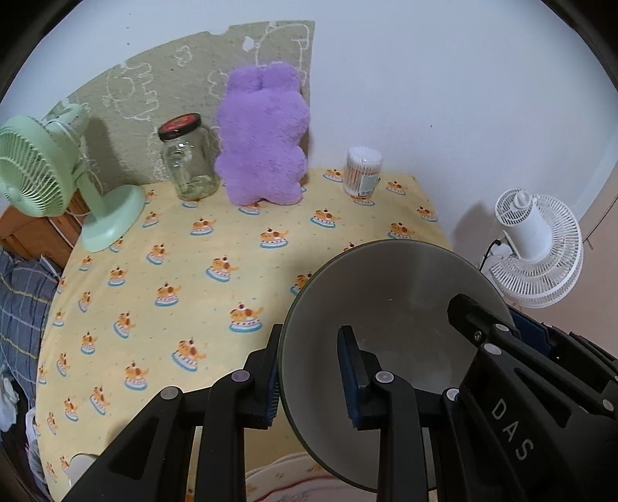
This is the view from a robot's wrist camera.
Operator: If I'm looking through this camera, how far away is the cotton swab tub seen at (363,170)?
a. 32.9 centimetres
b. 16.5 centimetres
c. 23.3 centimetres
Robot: a
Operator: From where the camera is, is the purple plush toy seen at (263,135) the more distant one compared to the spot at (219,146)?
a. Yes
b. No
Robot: b
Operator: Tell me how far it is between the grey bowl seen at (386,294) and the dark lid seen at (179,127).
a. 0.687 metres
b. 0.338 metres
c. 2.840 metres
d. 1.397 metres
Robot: b
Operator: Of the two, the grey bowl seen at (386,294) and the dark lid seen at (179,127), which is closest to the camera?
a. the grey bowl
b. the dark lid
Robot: a
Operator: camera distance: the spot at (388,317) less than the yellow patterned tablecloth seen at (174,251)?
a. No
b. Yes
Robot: b
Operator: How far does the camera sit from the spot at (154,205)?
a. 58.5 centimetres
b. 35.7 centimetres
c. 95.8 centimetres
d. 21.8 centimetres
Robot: b
